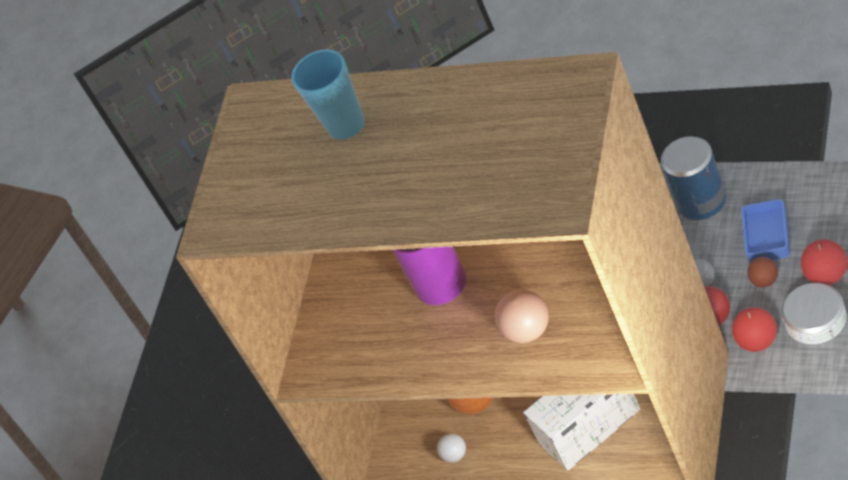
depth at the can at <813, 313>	3.0 metres
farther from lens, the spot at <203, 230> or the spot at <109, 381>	the spot at <109, 381>
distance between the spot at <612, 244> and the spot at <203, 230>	0.5 metres
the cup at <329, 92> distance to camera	2.5 metres
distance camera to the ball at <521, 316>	2.7 metres
